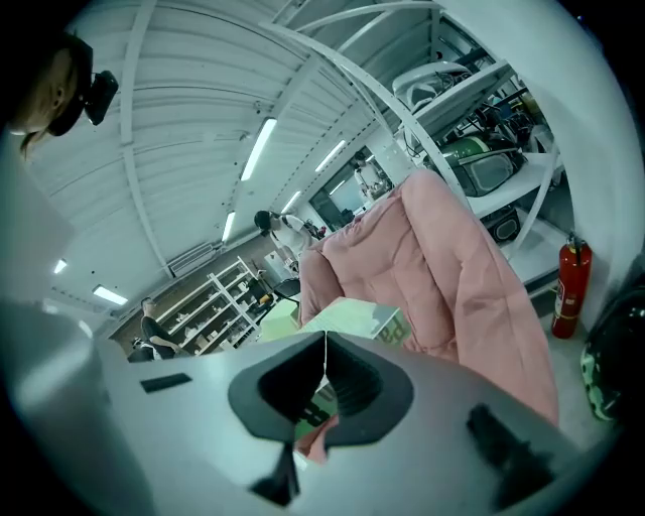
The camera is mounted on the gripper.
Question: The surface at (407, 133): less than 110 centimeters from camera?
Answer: yes

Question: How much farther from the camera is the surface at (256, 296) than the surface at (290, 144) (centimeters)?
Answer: Close to 102 centimeters.

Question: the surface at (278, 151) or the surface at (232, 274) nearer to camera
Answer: The surface at (278, 151), I think.

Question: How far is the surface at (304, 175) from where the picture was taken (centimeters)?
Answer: It's about 438 centimeters away.

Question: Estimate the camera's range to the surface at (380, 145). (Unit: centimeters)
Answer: I'd estimate 390 centimeters.

